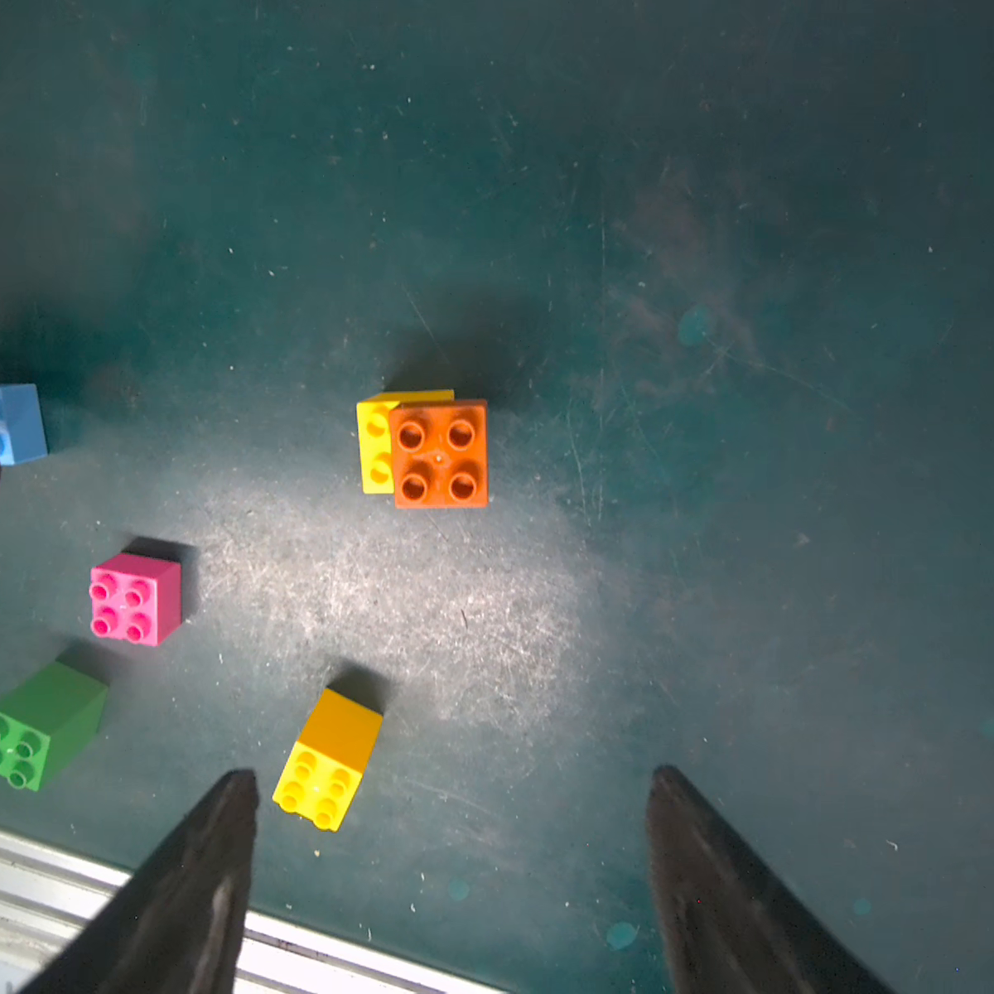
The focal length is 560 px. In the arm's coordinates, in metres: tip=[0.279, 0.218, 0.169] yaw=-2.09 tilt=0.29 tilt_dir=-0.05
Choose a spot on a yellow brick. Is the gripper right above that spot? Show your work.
Yellow brick: at (372, 444)
Where the gripper would land: (482, 534)
Gap right in the image ≈ -0.039 m
Gap up in the image ≈ 0.042 m
Image right, in the arm's axes = (cos(yaw), sin(yaw)) = (cos(-2.09), sin(-2.09)) = (-0.496, -0.868)
Image up, in the arm's axes = (-sin(yaw), cos(yaw)) = (0.868, -0.496)
Move = gap right × image right + gap up × image up = -0.039 × (-0.496, -0.868) + 0.042 × (0.868, -0.496) = (0.056, 0.013) m
New position = tip + move = (0.279, 0.218) + (0.056, 0.013) = (0.335, 0.231) m
Distance to move = √(0.056² + 0.013²) = 0.057 m
Lined up (within 0.02 m)? 0.057 ≥ 0.02, so no
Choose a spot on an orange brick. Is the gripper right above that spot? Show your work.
Orange brick: at (438, 454)
Where the gripper would land: (482, 534)
Gap right in the image ≈ -0.013 m
Gap up in the image ≈ 0.042 m
Image right, in the arm's axes = (cos(yaw), sin(yaw)) = (cos(-2.09), sin(-2.09)) = (-0.496, -0.868)
Image up, in the arm's axes = (-sin(yaw), cos(yaw)) = (0.868, -0.496)
Move = gap right × image right + gap up × image up = -0.013 × (-0.496, -0.868) + 0.042 × (0.868, -0.496) = (0.043, -0.010) m
New position = tip + move = (0.279, 0.218) + (0.043, -0.010) = (0.322, 0.208) m
Distance to move = √(0.043² + (-0.010)²) = 0.044 m
Lined up (within 0.02 m)? 0.044 ≥ 0.02, so no
